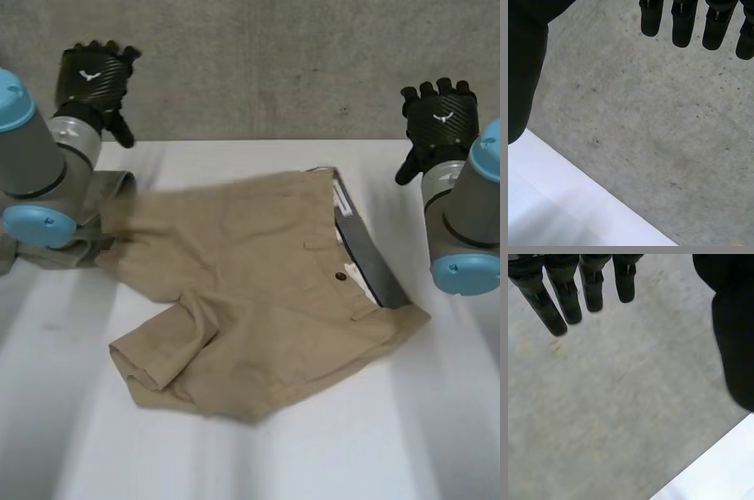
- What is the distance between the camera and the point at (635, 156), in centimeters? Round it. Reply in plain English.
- About 53 cm from the camera.
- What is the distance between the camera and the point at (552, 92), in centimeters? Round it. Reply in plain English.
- About 54 cm from the camera.
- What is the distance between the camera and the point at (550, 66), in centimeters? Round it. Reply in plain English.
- About 53 cm from the camera.
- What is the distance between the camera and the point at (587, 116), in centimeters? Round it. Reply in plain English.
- About 53 cm from the camera.
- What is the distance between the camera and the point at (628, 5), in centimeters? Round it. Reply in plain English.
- About 51 cm from the camera.
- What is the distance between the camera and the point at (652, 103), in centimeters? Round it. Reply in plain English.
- About 51 cm from the camera.
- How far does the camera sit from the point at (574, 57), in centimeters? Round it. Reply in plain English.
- 53 cm, roughly.
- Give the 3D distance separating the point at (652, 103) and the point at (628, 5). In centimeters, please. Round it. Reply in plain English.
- roughly 23 cm
